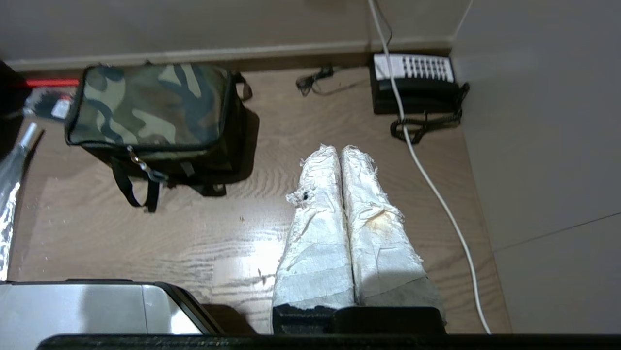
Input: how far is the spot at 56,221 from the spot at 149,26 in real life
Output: About 0.504 meters apart.
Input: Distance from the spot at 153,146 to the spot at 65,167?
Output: ~0.364 meters
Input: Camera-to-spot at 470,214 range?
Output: 0.707 meters or so.
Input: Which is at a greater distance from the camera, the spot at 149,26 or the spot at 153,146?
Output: The spot at 149,26 is further.
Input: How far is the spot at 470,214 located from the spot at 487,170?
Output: Close to 0.104 meters.
